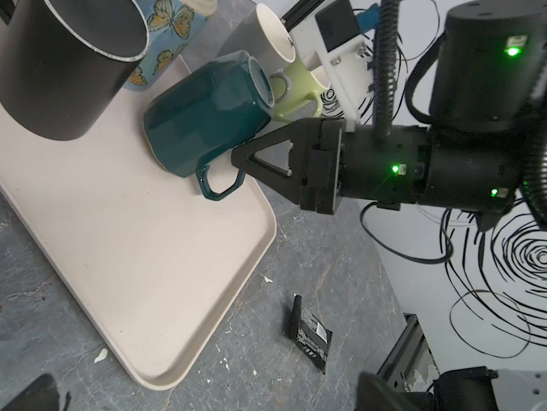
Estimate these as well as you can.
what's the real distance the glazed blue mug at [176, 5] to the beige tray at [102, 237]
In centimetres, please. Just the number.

18.9

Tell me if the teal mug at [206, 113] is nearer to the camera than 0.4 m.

yep

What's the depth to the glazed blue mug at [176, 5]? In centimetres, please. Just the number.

25.3

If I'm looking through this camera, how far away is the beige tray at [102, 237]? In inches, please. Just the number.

9.3

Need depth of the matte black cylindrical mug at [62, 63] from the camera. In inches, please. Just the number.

7.0

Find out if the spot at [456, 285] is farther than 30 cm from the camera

yep

